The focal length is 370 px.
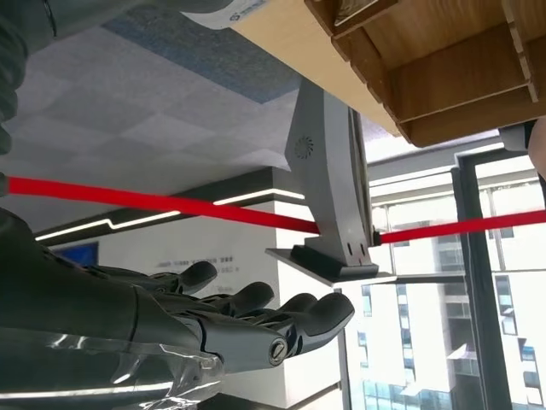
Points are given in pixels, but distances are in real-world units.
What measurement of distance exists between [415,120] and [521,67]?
0.293ft

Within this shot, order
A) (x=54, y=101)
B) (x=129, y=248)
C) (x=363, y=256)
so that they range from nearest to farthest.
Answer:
(x=363, y=256) < (x=54, y=101) < (x=129, y=248)

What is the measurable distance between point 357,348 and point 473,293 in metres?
1.388

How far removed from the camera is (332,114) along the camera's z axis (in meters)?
1.474

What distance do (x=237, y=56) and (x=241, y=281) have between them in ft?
7.362

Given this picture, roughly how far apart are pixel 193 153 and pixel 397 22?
9.142 ft

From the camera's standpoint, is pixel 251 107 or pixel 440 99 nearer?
pixel 440 99

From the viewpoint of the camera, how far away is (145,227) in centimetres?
452.3

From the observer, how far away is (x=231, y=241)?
11.833 ft

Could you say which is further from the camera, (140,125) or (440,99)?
(140,125)

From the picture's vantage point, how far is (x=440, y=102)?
305 mm

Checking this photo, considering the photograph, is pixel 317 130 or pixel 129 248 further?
pixel 129 248

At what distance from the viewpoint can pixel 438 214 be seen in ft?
11.961

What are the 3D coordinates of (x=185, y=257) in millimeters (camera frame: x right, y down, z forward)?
(-963, 576, 3982)

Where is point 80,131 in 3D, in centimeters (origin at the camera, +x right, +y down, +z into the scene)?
(-132.9, -51.0, 246.7)

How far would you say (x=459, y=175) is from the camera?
3.244 metres

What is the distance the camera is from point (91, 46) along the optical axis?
1.606 meters

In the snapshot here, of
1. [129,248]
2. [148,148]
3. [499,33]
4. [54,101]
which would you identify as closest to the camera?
[499,33]

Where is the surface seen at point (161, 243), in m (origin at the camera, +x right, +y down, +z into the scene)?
(-1.316, 0.458, 4.266)

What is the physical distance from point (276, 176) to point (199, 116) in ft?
4.016

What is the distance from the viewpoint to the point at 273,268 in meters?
3.251

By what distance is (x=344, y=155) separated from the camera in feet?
4.933

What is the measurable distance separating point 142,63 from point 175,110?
49.6 cm
